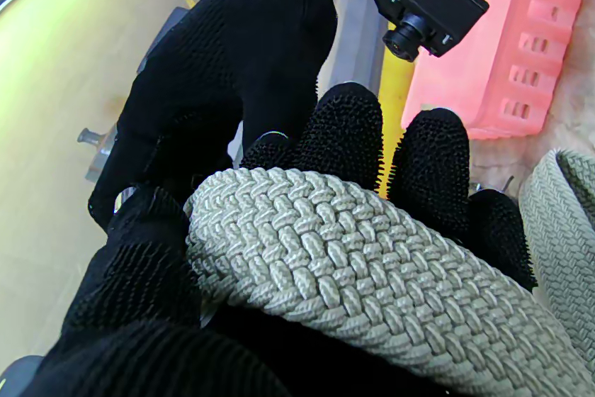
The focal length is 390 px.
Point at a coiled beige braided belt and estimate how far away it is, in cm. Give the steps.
Pixel: (309, 252)
Edges: (383, 357), (431, 230)
Size in the image = sqrt((431 - 383)**2 + (357 - 230)**2) = 136 px
Physical size ~ 2.6 cm
Depth = focal length * physical size / size in the image = 390 * 2.6 / 136 = 7.5 cm
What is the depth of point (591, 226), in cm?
19.2
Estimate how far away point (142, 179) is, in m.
0.163
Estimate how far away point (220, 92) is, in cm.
14.7
